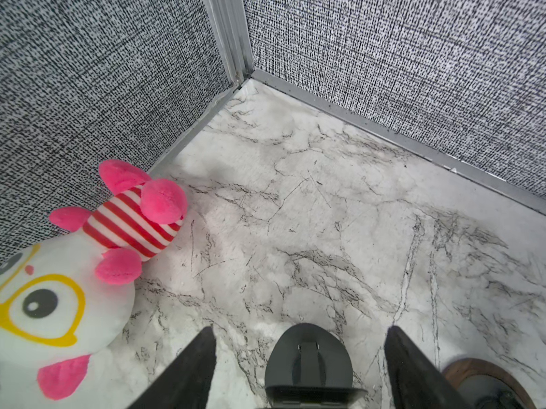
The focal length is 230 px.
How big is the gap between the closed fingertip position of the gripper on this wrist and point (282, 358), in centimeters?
16.4

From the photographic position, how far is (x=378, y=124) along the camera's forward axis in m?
0.360

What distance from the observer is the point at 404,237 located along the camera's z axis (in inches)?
10.35

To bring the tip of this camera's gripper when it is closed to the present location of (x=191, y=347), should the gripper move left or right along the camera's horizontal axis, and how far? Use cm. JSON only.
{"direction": "left", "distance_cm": 3.7}

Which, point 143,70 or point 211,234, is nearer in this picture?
point 211,234

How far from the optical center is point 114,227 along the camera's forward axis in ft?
0.767

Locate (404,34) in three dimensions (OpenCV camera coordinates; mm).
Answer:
(160, -192, 264)

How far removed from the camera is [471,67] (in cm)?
24.3

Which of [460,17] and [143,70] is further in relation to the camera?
[143,70]

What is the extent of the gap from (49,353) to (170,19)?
0.378 meters

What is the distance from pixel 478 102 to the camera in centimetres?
26.0

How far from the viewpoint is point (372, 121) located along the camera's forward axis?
36.4cm

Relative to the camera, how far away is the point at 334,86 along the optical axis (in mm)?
368

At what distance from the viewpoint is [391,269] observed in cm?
25.0

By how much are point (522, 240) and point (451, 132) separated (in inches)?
6.16

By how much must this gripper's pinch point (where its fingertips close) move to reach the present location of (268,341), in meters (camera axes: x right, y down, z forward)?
(-0.013, 0.081, 0.146)

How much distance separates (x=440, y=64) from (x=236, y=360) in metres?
0.391

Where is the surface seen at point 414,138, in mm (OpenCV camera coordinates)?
(223, -97, 340)

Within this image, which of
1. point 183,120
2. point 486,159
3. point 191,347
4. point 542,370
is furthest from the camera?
point 183,120

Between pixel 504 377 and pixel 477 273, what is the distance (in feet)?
0.308

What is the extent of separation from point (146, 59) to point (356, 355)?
0.432 m

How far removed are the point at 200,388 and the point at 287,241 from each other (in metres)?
0.203

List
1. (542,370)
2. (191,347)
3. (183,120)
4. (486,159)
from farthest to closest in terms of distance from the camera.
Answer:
(183,120)
(486,159)
(542,370)
(191,347)

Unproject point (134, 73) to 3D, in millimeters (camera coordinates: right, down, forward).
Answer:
(-183, -165, 336)

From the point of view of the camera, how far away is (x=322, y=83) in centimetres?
37.8

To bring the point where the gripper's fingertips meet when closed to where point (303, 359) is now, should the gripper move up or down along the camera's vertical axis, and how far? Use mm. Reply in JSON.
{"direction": "down", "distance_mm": 85}

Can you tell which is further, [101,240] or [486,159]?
[486,159]
